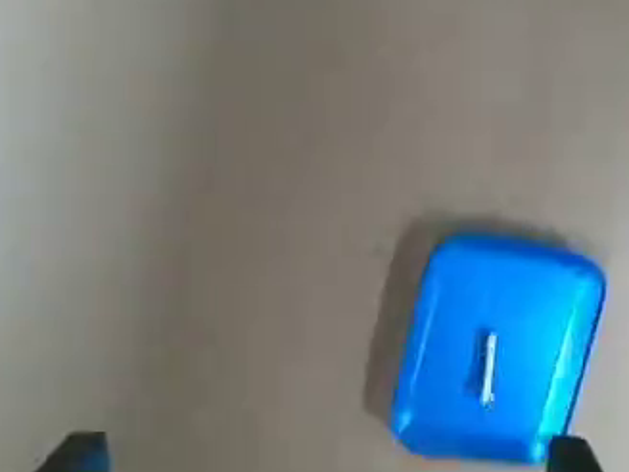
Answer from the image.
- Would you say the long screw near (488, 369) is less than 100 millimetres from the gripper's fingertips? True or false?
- false
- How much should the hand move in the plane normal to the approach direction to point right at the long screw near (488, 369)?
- 58 millimetres to the right, 46 millimetres down
